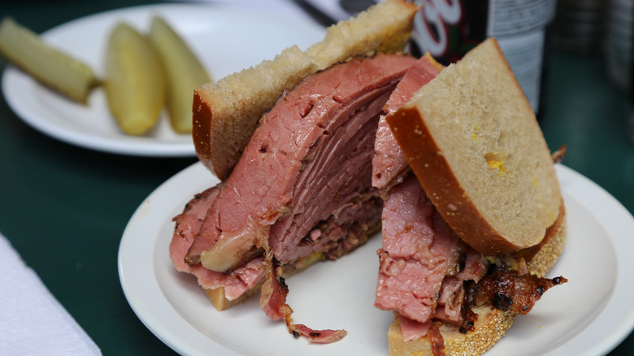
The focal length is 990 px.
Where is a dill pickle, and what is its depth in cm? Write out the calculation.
Location: (177, 73)
Opposite edges: (162, 18), (190, 132)
Span in the image = sqrt((190 - 162)^2 + (132 - 18)^2) = 117 px
Physical span ≈ 8.1 cm
Depth = focal length * physical span / span in the image = 990 * 8.1 / 117 = 68.5 cm
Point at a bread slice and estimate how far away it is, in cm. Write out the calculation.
Location: (481, 154)
Opposite edges: (447, 67), (518, 249)
Span in the image = sqrt((518 - 447)^2 + (249 - 67)^2) = 195 px
Physical span ≈ 8.6 cm
Depth = focal length * physical span / span in the image = 990 * 8.6 / 195 = 43.7 cm
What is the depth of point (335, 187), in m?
0.483
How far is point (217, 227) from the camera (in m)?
0.460
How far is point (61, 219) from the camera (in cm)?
55.7
